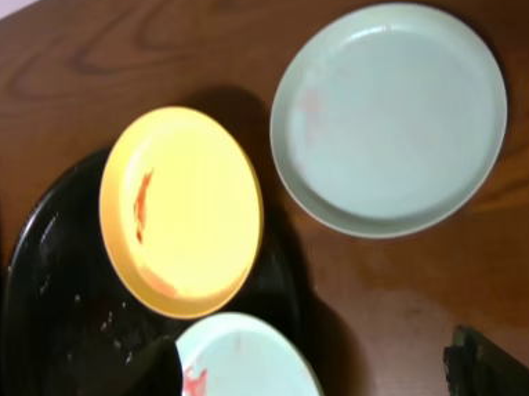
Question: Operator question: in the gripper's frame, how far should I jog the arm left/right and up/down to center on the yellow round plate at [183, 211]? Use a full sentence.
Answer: Aligning the claw with the yellow round plate at [183, 211] in the gripper's own frame takes 11.4 cm left and 11.0 cm down.

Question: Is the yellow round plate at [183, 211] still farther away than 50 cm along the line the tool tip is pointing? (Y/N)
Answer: N.

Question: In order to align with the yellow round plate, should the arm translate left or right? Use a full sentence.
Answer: The yellow round plate is positioned to the gripper's left.

